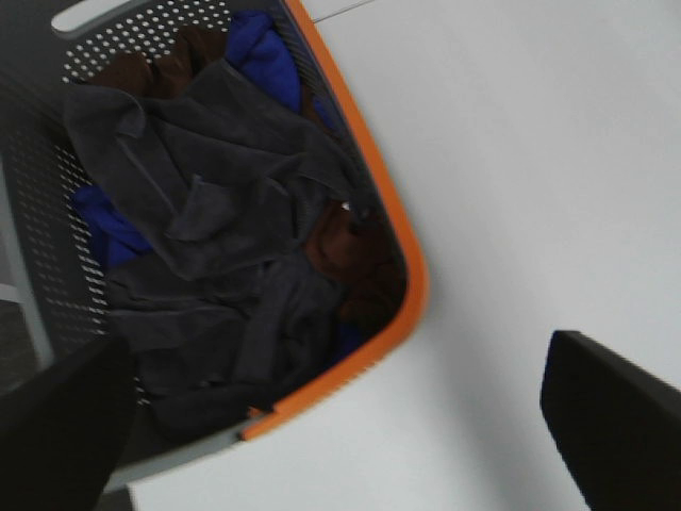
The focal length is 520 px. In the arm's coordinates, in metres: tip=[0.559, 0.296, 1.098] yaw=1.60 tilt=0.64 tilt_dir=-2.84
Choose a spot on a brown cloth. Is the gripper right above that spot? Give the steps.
Brown cloth: at (350, 250)
Spot straight below the gripper: (408, 366)
Offset right in the picture ≈ -0.038 m
Offset up in the picture ≈ 0.085 m
Picture right, in the arm's axes = (cos(yaw), sin(yaw)) = (cos(1.60), sin(1.60)) = (-0.029, 1.000)
Picture up, in the arm's axes = (-sin(yaw), cos(yaw)) = (-1.000, -0.029)
Move = offset right * picture right + offset up * picture up = -0.038 * (-0.029, 1.000) + 0.085 * (-1.000, -0.029) = (-0.084, -0.040) m
Goal = tip + move = (0.559, 0.296) + (-0.084, -0.040) = (0.475, 0.256) m
Distance to move = sqrt((-0.084)^2 + (-0.040)^2) = 0.093 m
Lined up (within 0.02 m)? 0.093 >= 0.02, so no
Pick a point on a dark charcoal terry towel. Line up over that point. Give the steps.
Dark charcoal terry towel: at (212, 202)
Spot straight below the gripper: (408, 366)
Offset right in the picture ≈ -0.146 m
Offset up in the picture ≈ 0.124 m
Picture right, in the arm's axes = (cos(yaw), sin(yaw)) = (cos(1.60), sin(1.60)) = (-0.029, 1.000)
Picture up, in the arm's axes = (-sin(yaw), cos(yaw)) = (-1.000, -0.029)
Move = offset right * picture right + offset up * picture up = -0.146 * (-0.029, 1.000) + 0.124 * (-1.000, -0.029) = (-0.120, -0.150) m
Goal = tip + move = (0.559, 0.296) + (-0.120, -0.150) = (0.439, 0.146) m
Distance to move = sqrt((-0.120)^2 + (-0.150)^2) = 0.192 m
Already lined up (within 0.02 m)? 0.192 >= 0.02, so no
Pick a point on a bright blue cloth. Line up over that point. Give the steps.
Bright blue cloth: at (262, 60)
Spot straight below the gripper: (408, 366)
Offset right in the picture ≈ -0.124 m
Offset up in the picture ≈ 0.271 m
Picture right, in the arm's axes = (cos(yaw), sin(yaw)) = (cos(1.60), sin(1.60)) = (-0.029, 1.000)
Picture up, in the arm's axes = (-sin(yaw), cos(yaw)) = (-1.000, -0.029)
Move = offset right * picture right + offset up * picture up = -0.124 * (-0.029, 1.000) + 0.271 * (-1.000, -0.029) = (-0.267, -0.132) m
Goal = tip + move = (0.559, 0.296) + (-0.267, -0.132) = (0.292, 0.164) m
Distance to move = sqrt((-0.267)^2 + (-0.132)^2) = 0.298 m
Already lined up (within 0.02 m)? 0.298 >= 0.02, so no
